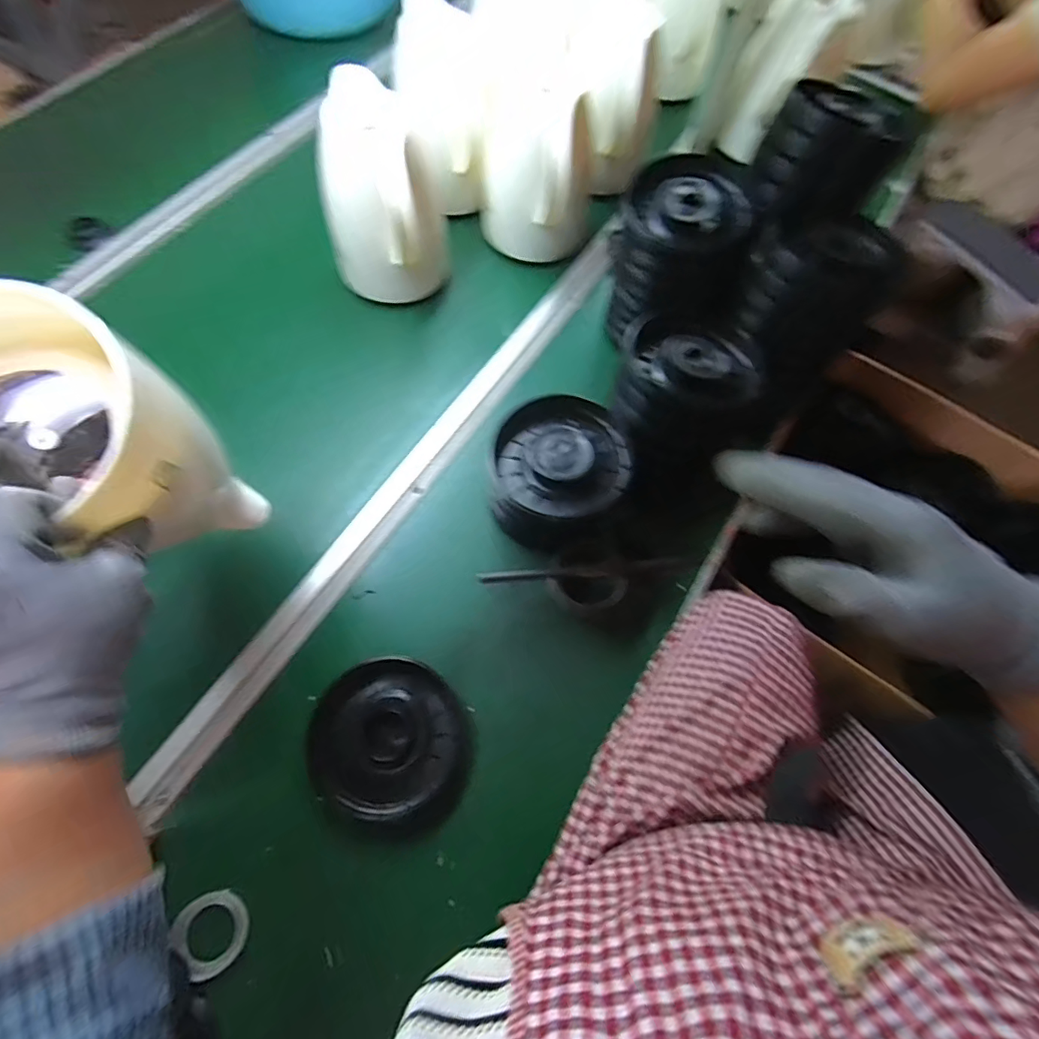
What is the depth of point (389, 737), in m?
0.471
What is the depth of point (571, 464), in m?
0.491
